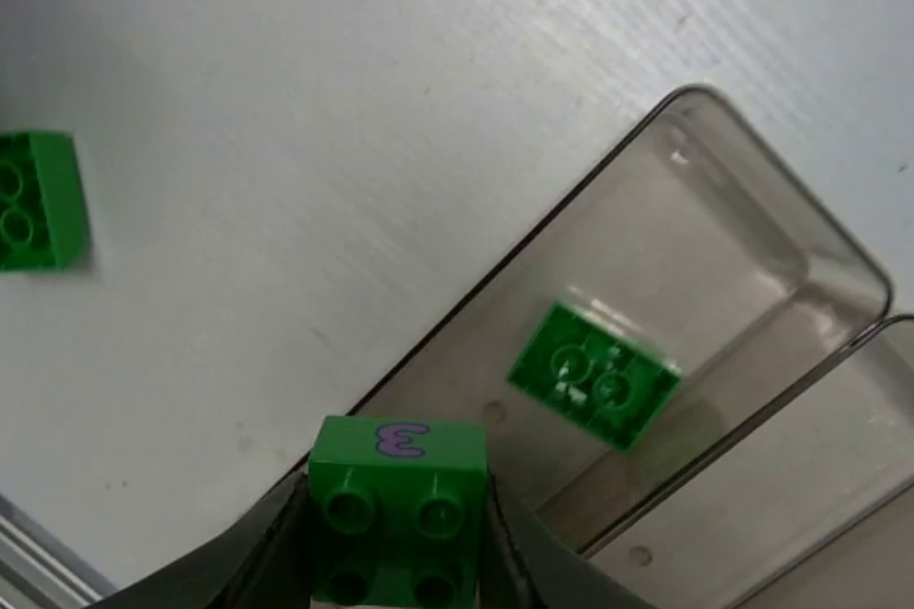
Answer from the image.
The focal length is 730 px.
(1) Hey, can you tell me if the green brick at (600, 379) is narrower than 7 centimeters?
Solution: yes
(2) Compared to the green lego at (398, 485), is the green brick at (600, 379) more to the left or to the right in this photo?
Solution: right
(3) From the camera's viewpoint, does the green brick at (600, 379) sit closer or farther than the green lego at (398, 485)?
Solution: farther
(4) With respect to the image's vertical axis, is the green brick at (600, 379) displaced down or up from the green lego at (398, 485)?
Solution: up
